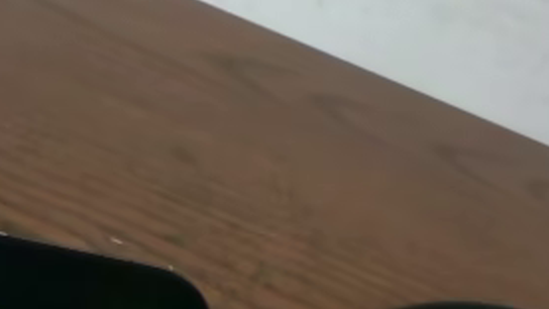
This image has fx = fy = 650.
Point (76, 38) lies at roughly 481 millimeters from the camera.
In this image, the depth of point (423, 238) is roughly 431 millimeters.
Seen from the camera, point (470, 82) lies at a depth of 626 millimeters.
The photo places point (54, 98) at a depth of 413 millimeters.
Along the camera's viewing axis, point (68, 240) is 324 millimeters out.
